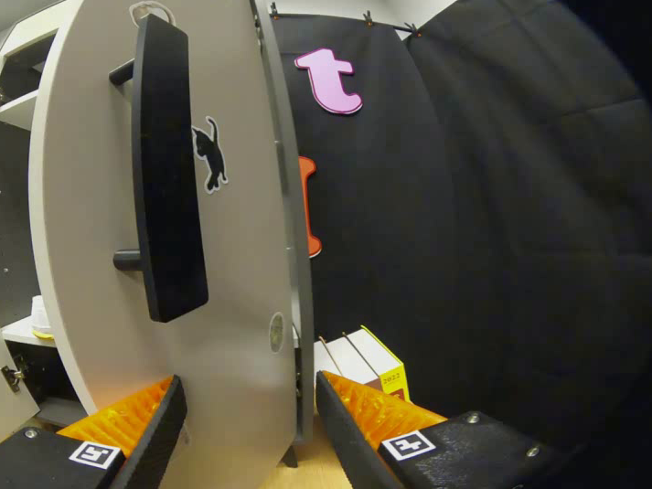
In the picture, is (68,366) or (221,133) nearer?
(68,366)

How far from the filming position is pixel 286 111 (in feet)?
1.04

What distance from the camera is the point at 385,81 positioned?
0.90 meters

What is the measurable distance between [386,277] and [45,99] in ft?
3.03

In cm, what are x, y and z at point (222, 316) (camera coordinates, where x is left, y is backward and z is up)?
(7.2, -19.5, -6.0)

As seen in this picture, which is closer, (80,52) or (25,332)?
(80,52)

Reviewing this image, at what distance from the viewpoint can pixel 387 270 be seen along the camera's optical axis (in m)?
0.91

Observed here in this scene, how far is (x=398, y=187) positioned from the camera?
90.8 centimetres

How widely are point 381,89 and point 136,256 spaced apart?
1.04 meters

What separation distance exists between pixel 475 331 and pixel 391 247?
1.684ft

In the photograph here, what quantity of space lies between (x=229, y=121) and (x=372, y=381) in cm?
39.9

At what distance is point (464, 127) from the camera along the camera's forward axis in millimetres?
881

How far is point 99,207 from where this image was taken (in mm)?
103

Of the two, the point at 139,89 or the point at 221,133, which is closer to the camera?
the point at 139,89

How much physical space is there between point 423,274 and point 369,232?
0.25 meters

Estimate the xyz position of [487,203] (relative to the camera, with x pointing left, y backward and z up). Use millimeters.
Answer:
(-569, -876, 149)

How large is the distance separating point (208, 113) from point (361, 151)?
0.75m

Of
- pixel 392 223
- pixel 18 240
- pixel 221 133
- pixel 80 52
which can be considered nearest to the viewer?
pixel 80 52

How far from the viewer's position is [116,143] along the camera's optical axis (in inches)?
4.41

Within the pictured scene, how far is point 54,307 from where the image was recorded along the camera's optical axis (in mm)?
77

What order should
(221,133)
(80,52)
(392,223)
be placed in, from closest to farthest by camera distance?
1. (80,52)
2. (221,133)
3. (392,223)

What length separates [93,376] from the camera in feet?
0.29

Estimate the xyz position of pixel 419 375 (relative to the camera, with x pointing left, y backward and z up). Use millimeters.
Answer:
(-384, -952, -535)
